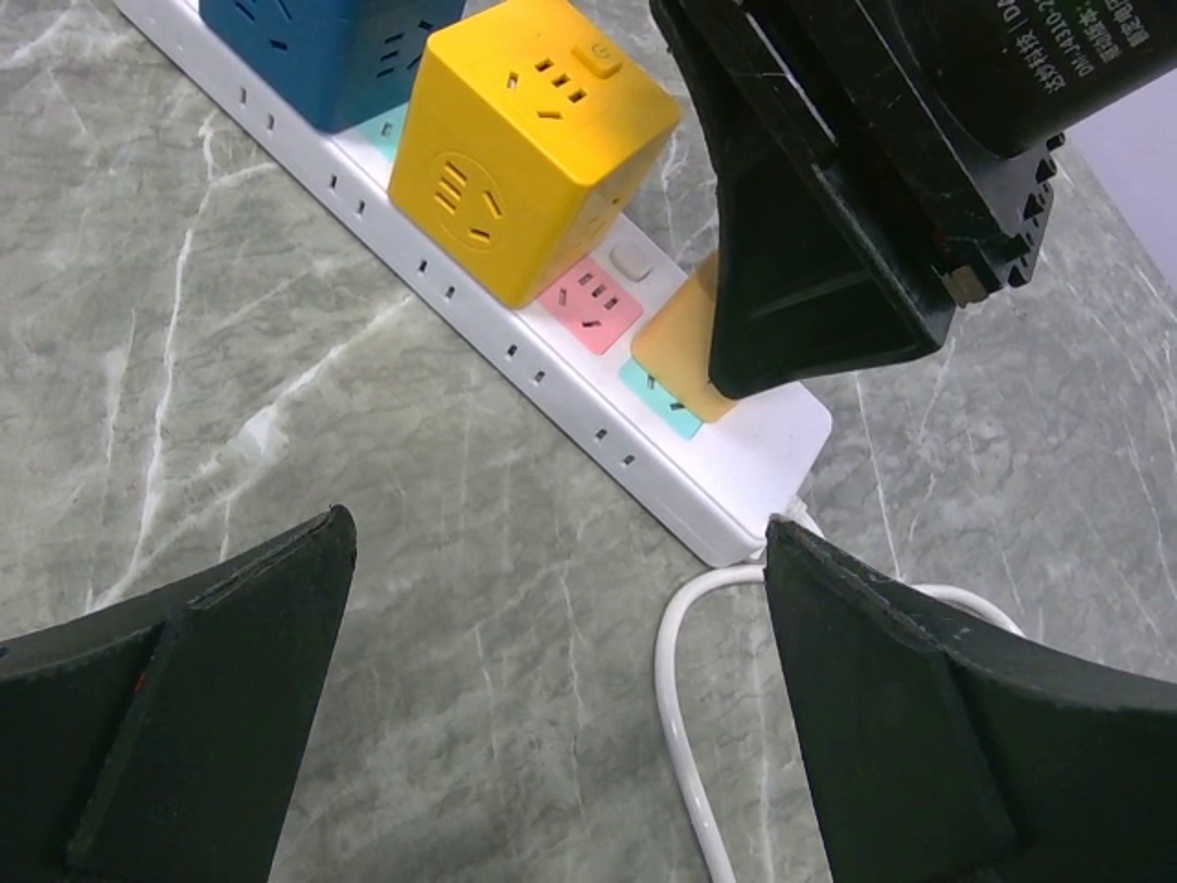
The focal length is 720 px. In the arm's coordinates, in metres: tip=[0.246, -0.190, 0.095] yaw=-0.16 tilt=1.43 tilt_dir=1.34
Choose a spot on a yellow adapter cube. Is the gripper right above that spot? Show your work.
Yellow adapter cube: at (537, 129)
Going straight down, the gripper lands at: (442, 631)
Offset right in the image ≈ -0.014 m, after correcting for the viewing angle (in raw pixels, the point is right of the landing spot)
Offset up in the image ≈ 0.107 m
Image right, in the arm's axes = (cos(yaw), sin(yaw)) = (cos(-0.16), sin(-0.16)) = (0.987, -0.159)
Image up, in the arm's axes = (-sin(yaw), cos(yaw)) = (0.159, 0.987)
Move = offset right * image right + offset up * image up = -0.014 * (0.987, -0.159) + 0.107 * (0.159, 0.987) = (0.003, 0.108) m
New position = tip + move = (0.246, -0.190) + (0.003, 0.108) = (0.249, -0.082) m
Length of the move = sqrt(0.003^2 + 0.108^2) = 0.108 m
Lined up (within 0.02 m)? 0.108 >= 0.02, so no
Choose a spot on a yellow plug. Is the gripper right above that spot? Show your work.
Yellow plug: at (672, 348)
Going straight down, the gripper lands at: (442, 631)
Offset right in the image ≈ 0.054 m
Offset up in the image ≈ 0.089 m
Image right, in the arm's axes = (cos(yaw), sin(yaw)) = (cos(-0.16), sin(-0.16)) = (0.987, -0.159)
Image up, in the arm's axes = (-sin(yaw), cos(yaw)) = (0.159, 0.987)
Move = offset right * image right + offset up * image up = 0.054 * (0.987, -0.159) + 0.089 * (0.159, 0.987) = (0.067, 0.079) m
New position = tip + move = (0.246, -0.190) + (0.067, 0.079) = (0.313, -0.111) m
Length of the move = sqrt(0.067^2 + 0.079^2) = 0.104 m
Lined up (within 0.02 m)? 0.104 >= 0.02, so no
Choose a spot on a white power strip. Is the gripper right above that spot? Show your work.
White power strip: at (712, 486)
Going straight down, the gripper lands at: (442, 631)
Offset right in the image ≈ 0.076 m
Offset up in the image ≈ 0.050 m
Image right, in the arm's axes = (cos(yaw), sin(yaw)) = (cos(-0.16), sin(-0.16)) = (0.987, -0.159)
Image up, in the arm's axes = (-sin(yaw), cos(yaw)) = (0.159, 0.987)
Move = offset right * image right + offset up * image up = 0.076 * (0.987, -0.159) + 0.050 * (0.159, 0.987) = (0.083, 0.037) m
New position = tip + move = (0.246, -0.190) + (0.083, 0.037) = (0.329, -0.153) m
Length of the move = sqrt(0.083^2 + 0.037^2) = 0.091 m
Lined up (within 0.02 m)? 0.091 >= 0.02, so no
